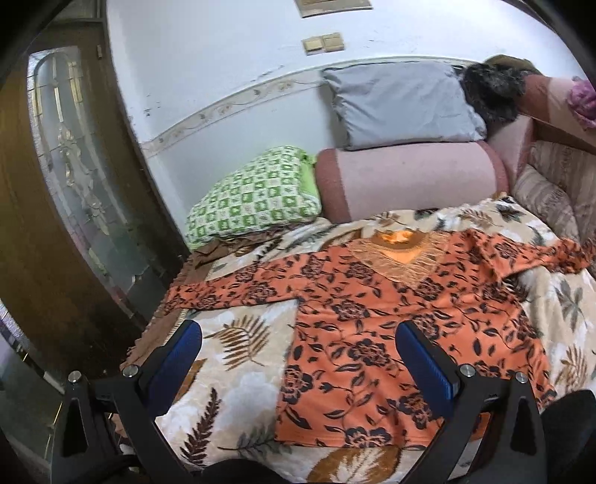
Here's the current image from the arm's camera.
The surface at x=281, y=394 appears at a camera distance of 31.5 centimeters.
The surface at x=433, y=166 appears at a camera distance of 65.8 centimeters.
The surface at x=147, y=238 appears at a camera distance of 99.4 centimeters.
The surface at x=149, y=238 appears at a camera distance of 101.0 centimeters.
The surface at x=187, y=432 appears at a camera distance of 28.6 centimeters.
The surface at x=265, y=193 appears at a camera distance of 72.8 centimeters.
